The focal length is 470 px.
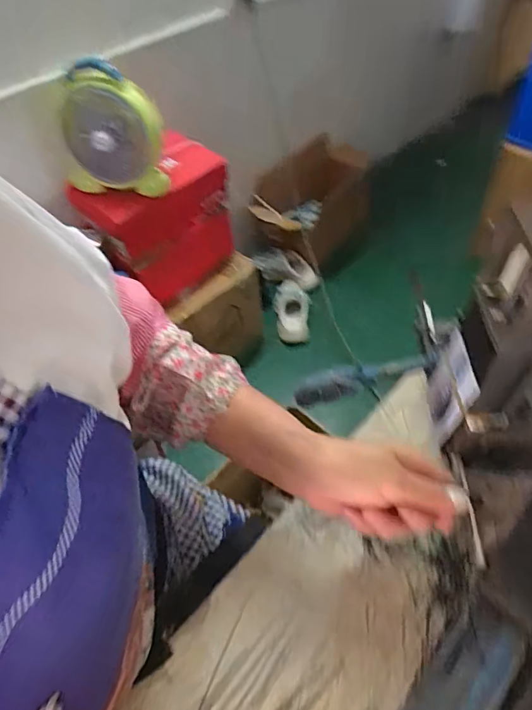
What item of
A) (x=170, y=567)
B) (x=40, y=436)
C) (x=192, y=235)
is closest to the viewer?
(x=40, y=436)

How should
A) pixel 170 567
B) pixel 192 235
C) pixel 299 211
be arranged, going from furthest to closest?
pixel 299 211 → pixel 192 235 → pixel 170 567

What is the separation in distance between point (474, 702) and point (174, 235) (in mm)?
1043

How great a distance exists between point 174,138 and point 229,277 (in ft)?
1.20

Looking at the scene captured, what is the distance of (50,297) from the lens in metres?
0.22

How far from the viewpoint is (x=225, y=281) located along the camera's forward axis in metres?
1.28

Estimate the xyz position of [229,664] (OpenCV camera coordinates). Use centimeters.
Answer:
(-2.9, 24.4, 36.7)

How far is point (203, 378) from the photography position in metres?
0.39

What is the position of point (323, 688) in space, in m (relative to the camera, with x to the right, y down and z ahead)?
(0.044, 0.256, 0.358)

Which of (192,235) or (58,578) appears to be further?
(192,235)

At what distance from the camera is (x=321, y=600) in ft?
1.28

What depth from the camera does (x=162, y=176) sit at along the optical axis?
3.323 ft

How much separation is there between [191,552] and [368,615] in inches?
6.63

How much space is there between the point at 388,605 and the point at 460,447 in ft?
0.47

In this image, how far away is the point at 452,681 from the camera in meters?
0.33

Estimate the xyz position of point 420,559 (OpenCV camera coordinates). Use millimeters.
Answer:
(136, 179, 409)

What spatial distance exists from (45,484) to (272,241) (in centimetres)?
140.6

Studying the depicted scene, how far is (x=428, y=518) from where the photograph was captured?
349 mm

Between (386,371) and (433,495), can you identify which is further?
(386,371)

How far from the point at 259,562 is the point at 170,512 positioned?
11.7 centimetres

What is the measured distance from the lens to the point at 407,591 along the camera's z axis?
38.8cm

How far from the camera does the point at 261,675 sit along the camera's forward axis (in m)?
0.36
